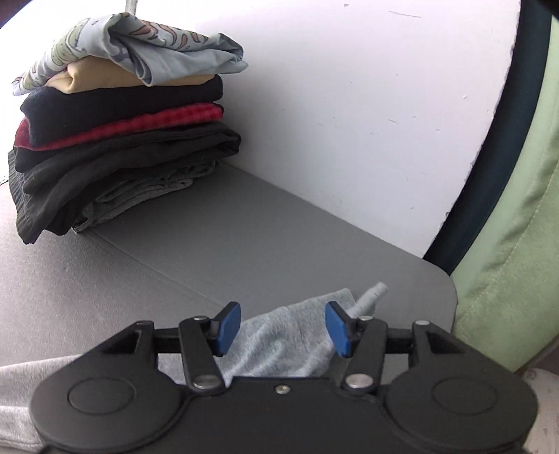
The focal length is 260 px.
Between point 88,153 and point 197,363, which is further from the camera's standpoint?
point 88,153

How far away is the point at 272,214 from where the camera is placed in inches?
13.31

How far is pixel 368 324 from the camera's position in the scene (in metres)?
0.088

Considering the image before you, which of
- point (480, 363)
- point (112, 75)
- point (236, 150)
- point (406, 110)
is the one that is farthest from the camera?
point (236, 150)

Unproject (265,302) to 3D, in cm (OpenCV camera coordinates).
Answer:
(-1.9, 5.5, 23.7)

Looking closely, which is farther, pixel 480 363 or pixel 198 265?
pixel 198 265

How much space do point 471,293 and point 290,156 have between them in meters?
0.295

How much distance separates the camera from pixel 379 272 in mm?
292

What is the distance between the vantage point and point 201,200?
338 mm

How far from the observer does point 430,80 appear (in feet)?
0.669

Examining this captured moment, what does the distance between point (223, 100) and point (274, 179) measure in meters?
0.152

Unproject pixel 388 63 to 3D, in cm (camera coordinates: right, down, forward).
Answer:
(11.2, -19.6, 21.8)

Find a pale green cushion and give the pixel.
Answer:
(516,245)

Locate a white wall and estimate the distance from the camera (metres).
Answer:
(350, 105), 0.269 metres

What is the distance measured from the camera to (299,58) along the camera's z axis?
26.7cm

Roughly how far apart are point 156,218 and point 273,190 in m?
0.173

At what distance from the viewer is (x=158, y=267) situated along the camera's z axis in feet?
0.793

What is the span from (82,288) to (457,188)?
16.40 inches

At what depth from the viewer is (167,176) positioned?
31.6 cm
